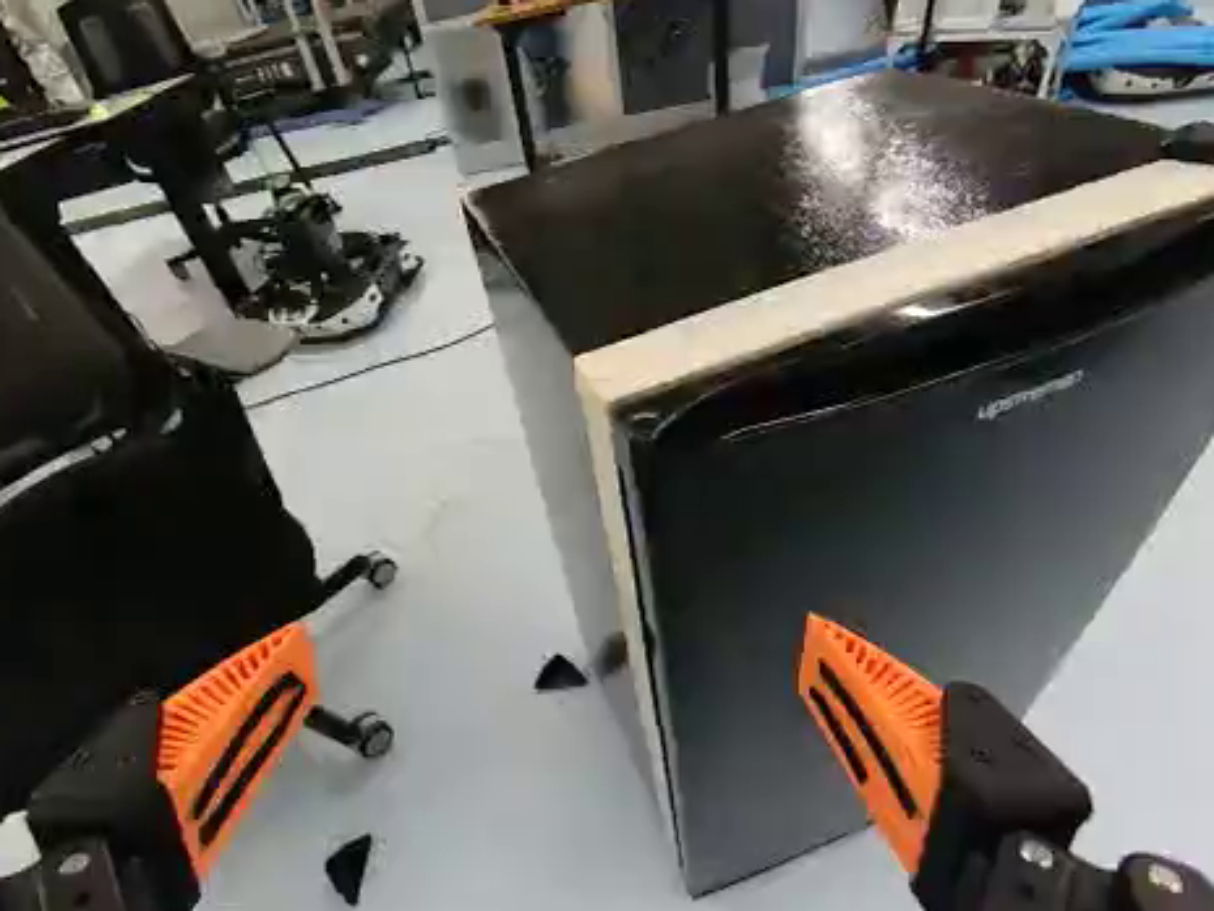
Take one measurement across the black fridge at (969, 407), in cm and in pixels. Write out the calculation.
Actual span ≈ 63.3 cm
Edges: (873, 75), (1048, 680)
Span in the image = √((1048 − 873)² + (680 − 75)²) = 630 px
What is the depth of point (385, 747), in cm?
104.2
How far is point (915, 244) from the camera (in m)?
0.35
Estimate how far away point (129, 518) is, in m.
0.81
